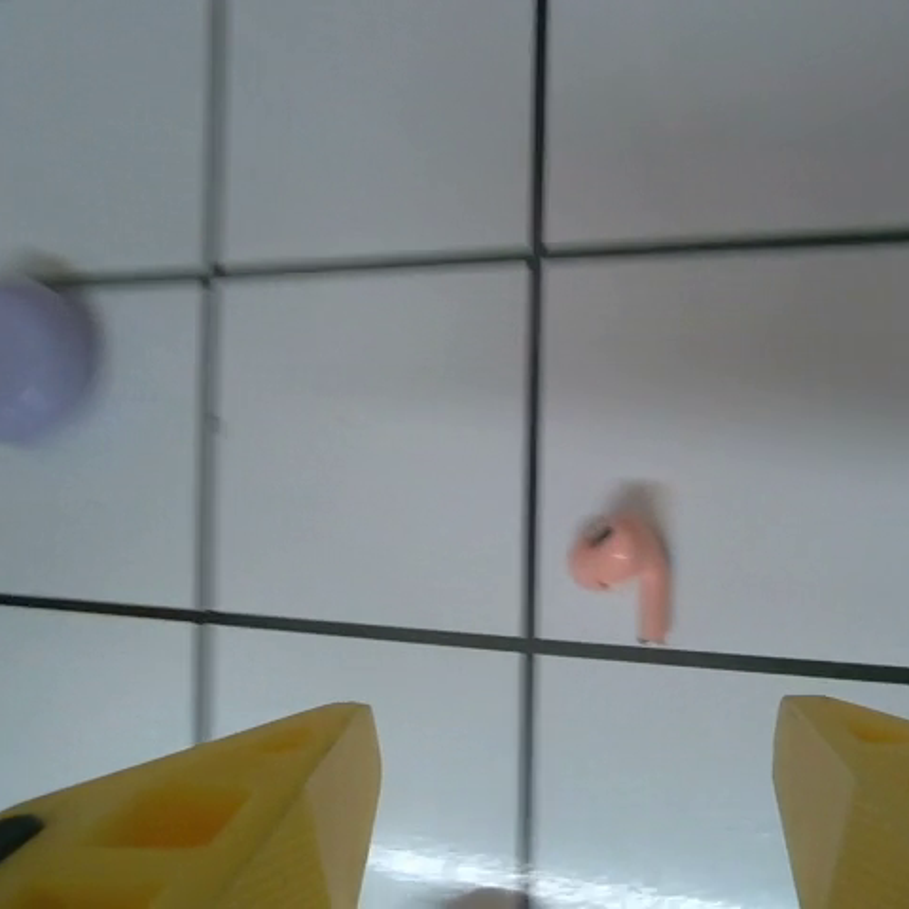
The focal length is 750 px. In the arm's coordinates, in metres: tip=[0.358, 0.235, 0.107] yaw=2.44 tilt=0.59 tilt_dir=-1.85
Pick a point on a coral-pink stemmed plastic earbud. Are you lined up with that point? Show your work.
Coral-pink stemmed plastic earbud: at (623, 550)
Going straight down, the gripper lands at: (673, 628)
Offset right in the image ≈ -0.009 m
Offset up in the image ≈ 0.020 m
Image right, in the arm's axes = (cos(yaw), sin(yaw)) = (cos(2.44), sin(2.44)) = (-0.764, 0.645)
Image up, in the arm's axes = (-sin(yaw), cos(yaw)) = (-0.645, -0.764)
Move = offset right × image right + offset up × image up = -0.009 × (-0.764, 0.645) + 0.020 × (-0.645, -0.764) = (-0.006, -0.021) m
Goal = tip + move = (0.358, 0.235) + (-0.006, -0.021) = (0.352, 0.214) m
Length of the move = √((-0.006)² + (-0.021)²) = 0.022 m
Lined up (within 0.02 m)? 0.022 ≥ 0.02, so no
